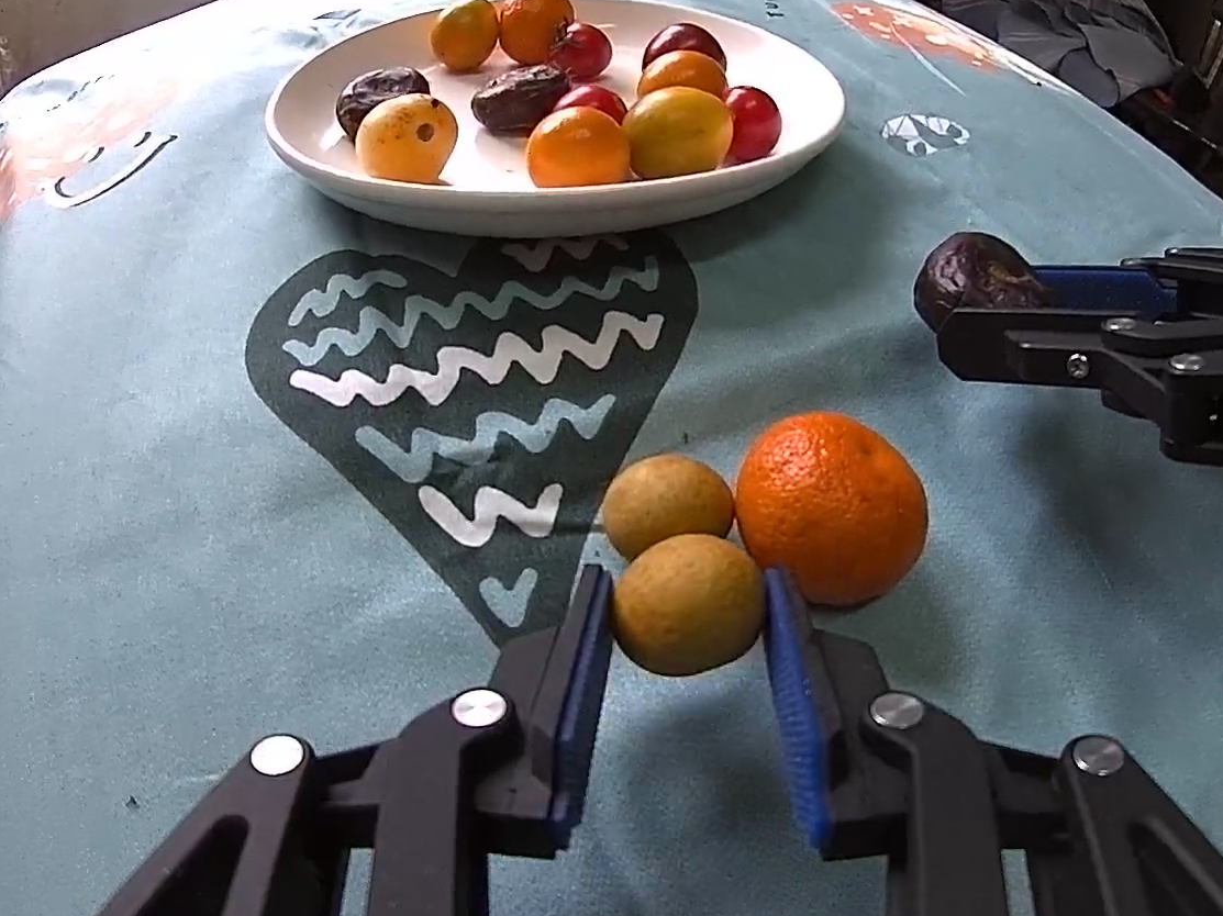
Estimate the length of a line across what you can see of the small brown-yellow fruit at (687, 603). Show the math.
Physical size ≈ 2.5 cm
Edge pixels: (687, 535), (687, 674)
Size in the image = 674 − 535 = 139 px
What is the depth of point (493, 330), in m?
0.189
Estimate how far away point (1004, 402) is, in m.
0.197
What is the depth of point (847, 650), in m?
0.093
